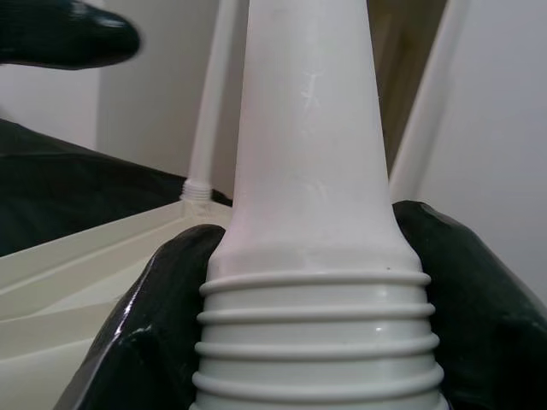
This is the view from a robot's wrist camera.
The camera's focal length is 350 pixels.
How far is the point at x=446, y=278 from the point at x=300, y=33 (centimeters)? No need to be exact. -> 6
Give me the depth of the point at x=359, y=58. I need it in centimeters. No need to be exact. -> 8
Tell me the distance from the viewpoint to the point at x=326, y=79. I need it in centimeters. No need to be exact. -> 7
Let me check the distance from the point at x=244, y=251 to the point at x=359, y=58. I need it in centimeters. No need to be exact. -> 5
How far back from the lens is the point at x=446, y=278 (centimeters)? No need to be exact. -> 6
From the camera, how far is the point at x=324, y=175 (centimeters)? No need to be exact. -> 7
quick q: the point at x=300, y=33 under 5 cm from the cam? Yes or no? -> No.
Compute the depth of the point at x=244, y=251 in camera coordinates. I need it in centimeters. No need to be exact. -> 6
